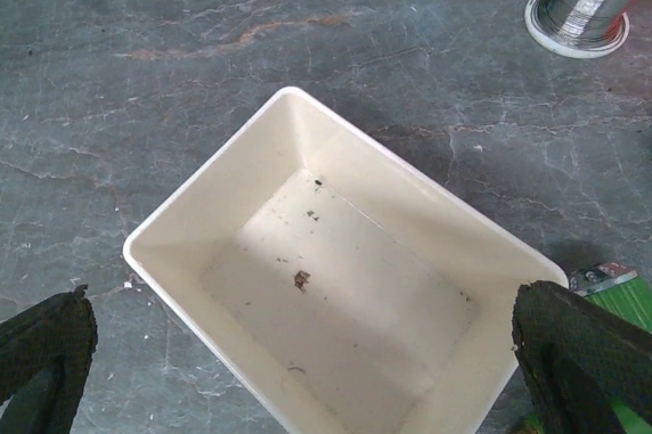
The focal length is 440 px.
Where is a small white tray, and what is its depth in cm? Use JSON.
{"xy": [390, 343], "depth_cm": 22.2}
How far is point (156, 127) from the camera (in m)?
0.292
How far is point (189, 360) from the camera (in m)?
0.229
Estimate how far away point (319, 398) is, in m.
0.213
